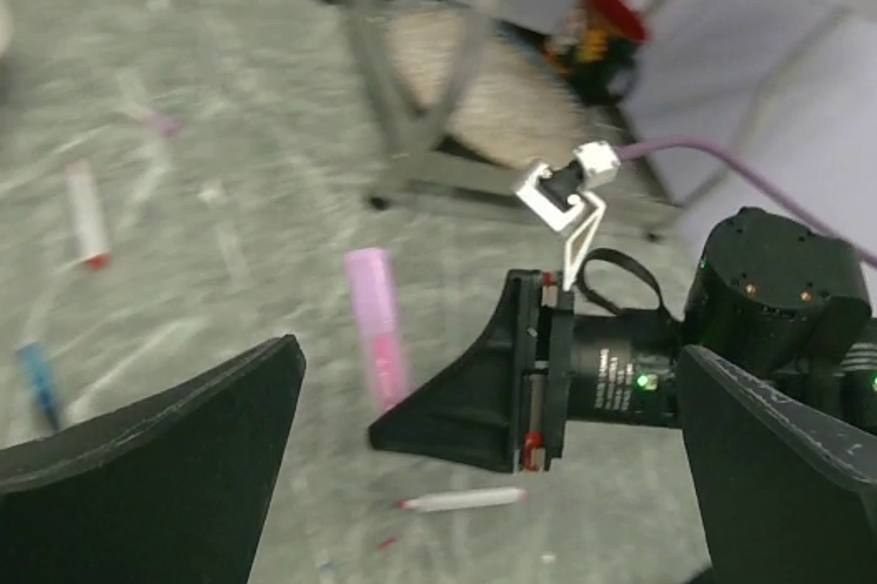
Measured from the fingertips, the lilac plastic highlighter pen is 8.4 inches away.
